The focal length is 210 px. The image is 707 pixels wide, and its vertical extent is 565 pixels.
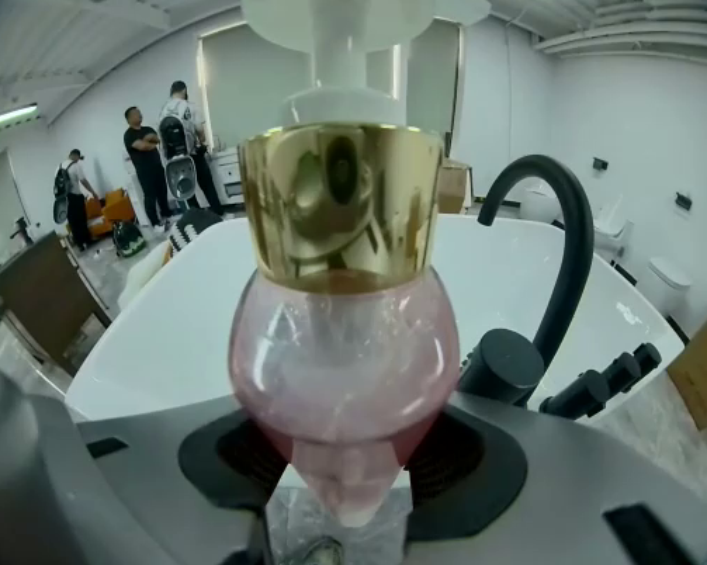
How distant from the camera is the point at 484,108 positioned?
2043mm

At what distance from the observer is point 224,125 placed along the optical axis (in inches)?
89.03

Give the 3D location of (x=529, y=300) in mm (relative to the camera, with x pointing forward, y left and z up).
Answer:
(779, -780, -78)

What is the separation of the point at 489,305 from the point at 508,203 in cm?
286.8

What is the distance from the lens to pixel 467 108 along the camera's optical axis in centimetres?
209.1

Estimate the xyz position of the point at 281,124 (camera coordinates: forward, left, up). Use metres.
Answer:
(2.325, 0.944, 2.082)

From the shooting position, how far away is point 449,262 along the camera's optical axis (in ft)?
2.535

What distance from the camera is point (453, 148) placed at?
2.424 m

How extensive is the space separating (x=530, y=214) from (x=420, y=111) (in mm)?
1950

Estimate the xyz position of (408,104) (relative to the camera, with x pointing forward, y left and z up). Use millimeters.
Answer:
(2225, -710, 2314)

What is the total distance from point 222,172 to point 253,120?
897 mm

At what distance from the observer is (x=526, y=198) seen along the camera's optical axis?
214.5 centimetres

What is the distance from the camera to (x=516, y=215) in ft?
7.912

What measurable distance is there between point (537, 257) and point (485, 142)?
257.8cm

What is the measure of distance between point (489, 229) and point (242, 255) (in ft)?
3.095

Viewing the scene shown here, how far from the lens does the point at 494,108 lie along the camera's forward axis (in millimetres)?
2012

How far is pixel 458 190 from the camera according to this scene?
1.488m

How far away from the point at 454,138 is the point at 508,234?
247.9cm
